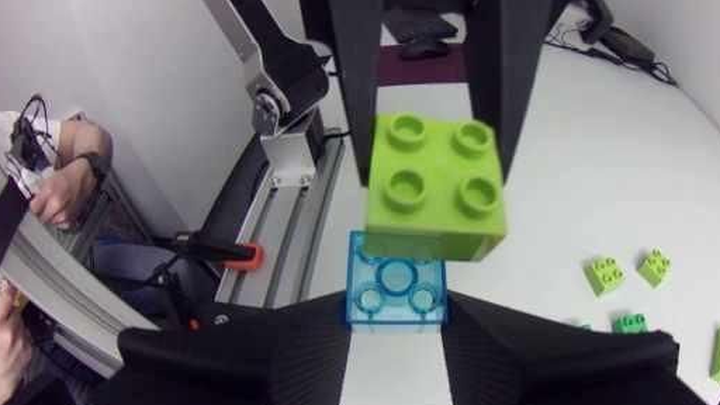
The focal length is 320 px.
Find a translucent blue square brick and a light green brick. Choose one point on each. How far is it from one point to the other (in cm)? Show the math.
Translucent blue square brick: pixel (395, 298), depth: about 10.1 cm
Light green brick: pixel (436, 220), depth: about 6.8 cm
Difference in the image plane: about 2.8 cm
Depth difference = 10.1 - 6.8 = 3.3 cm
Straight-line distance = sqrt(difference in the image plane^2 + depth difference^2) = sqrt(2.8^2 + 3.3^2) = 4.3 cm
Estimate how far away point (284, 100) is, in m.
0.296
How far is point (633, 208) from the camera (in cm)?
34.5
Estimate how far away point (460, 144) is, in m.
0.073
